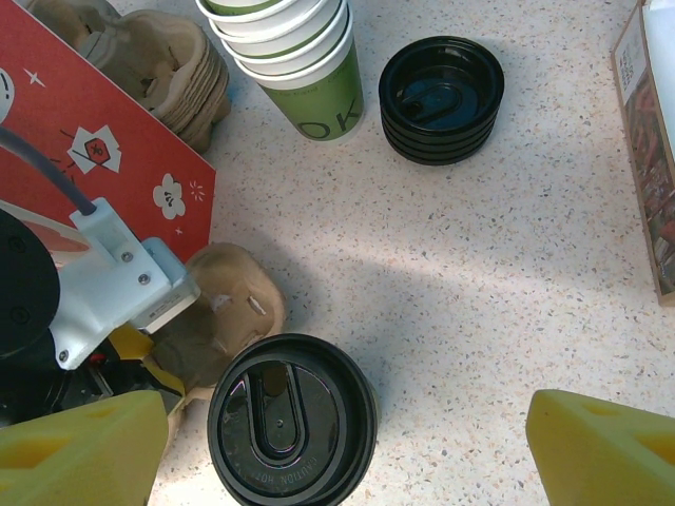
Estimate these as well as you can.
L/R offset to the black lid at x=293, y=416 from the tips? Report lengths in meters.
left: 0.023 meters

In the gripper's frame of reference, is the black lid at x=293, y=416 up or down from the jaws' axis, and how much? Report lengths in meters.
down: 0.084 meters

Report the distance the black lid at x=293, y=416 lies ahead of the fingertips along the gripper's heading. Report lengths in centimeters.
roughly 7.5 centimeters

